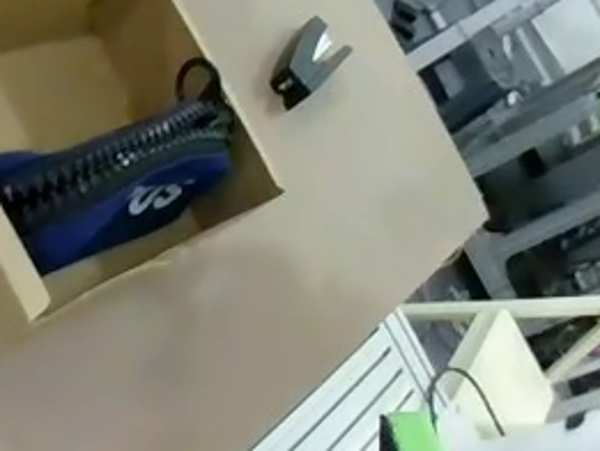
nearer of the surface at (104,396) and the surface at (380,385) - The surface at (104,396)
additional distance the surface at (316,166) beyond the surface at (93,88) - 17 centimetres
the surface at (263,88) distance from viewpoint - 75 centimetres
line length the surface at (263,88) to the surface at (104,396) - 35 centimetres
